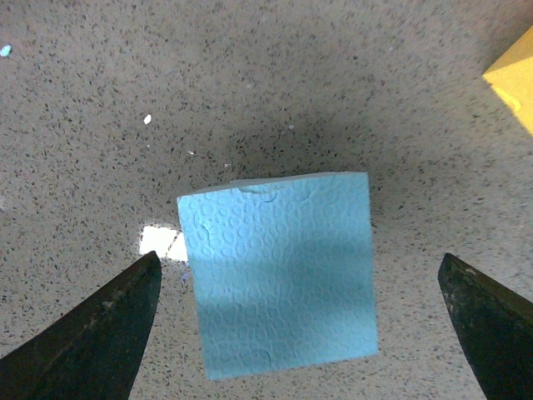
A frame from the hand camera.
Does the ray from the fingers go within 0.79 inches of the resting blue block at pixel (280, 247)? Yes
